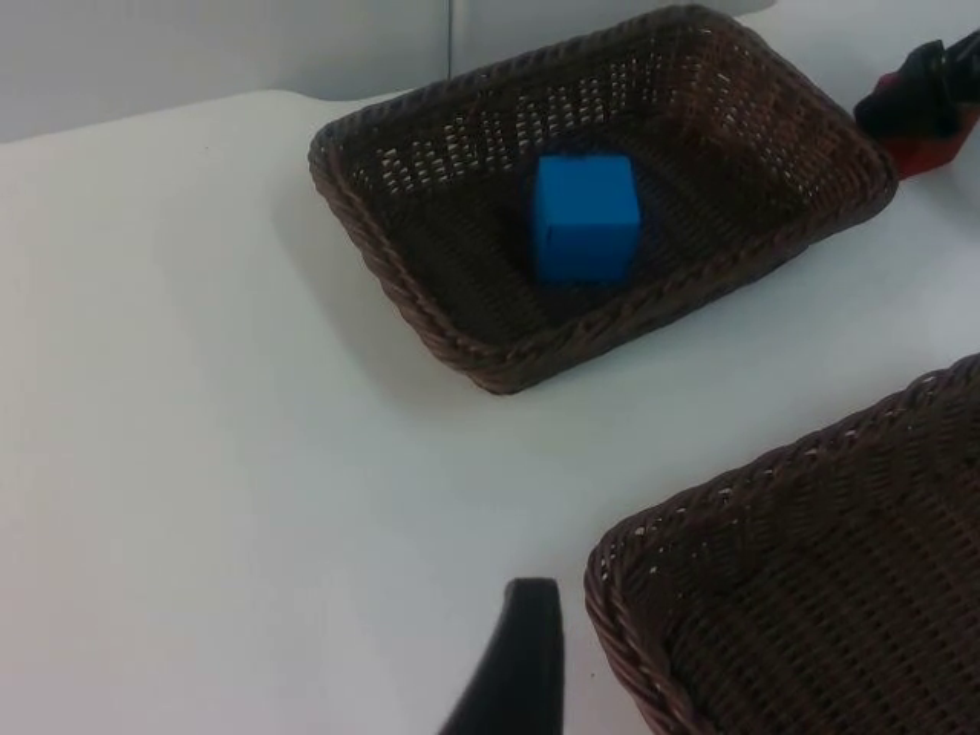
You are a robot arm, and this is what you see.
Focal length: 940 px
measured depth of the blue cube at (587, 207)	49.5 cm
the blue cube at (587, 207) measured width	5.5 cm
